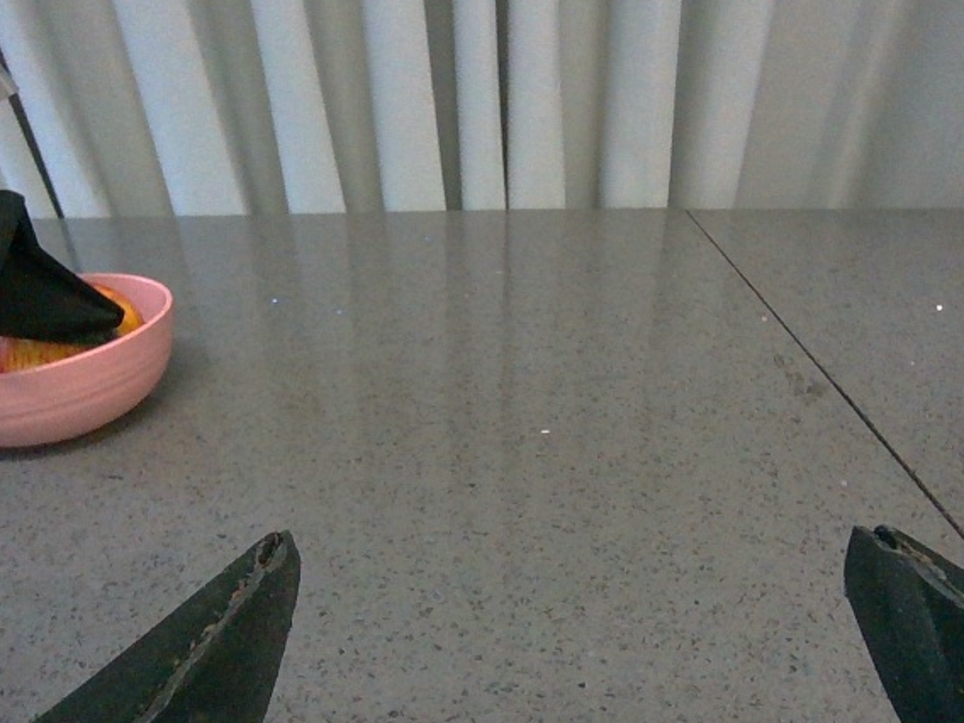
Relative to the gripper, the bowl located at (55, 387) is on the left.
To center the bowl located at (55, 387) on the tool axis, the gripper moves 205 millimeters left and 77 millimeters down.
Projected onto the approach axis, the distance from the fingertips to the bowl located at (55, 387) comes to 183 millimeters.
